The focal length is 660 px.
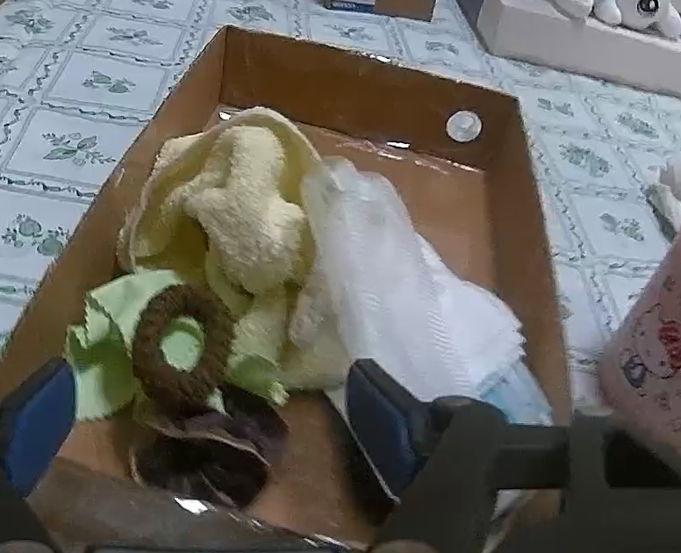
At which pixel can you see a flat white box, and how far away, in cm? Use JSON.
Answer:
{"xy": [625, 47], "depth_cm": 65.2}

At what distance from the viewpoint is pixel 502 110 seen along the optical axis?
441mm

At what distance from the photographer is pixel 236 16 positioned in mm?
592

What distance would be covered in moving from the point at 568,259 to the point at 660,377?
131 mm

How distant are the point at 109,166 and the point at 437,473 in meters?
0.36

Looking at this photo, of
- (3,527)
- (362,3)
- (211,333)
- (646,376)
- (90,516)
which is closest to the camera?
(3,527)

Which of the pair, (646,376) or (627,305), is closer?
(646,376)

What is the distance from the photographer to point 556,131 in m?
0.56

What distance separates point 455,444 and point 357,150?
38.1 centimetres

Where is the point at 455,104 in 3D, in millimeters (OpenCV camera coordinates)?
(84, -118, 446)

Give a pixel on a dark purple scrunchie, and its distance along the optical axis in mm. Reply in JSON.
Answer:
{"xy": [205, 442], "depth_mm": 239}

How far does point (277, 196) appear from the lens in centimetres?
27.0

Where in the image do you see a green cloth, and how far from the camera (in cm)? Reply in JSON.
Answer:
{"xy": [108, 328], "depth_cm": 26.1}

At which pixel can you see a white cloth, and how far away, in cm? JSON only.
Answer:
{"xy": [381, 270], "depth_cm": 25.2}

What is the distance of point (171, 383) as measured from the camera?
0.23m

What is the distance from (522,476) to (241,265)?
0.623 feet

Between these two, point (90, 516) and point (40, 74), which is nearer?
point (90, 516)

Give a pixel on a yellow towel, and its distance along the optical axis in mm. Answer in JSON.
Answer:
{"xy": [239, 200], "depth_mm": 257}

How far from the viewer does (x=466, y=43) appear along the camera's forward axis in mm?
663

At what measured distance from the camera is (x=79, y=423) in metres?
0.26

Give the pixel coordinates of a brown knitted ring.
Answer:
[183, 350]

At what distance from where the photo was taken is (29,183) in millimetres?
361

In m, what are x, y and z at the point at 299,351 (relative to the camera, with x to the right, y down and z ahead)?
(-0.017, 0.032, 0.277)
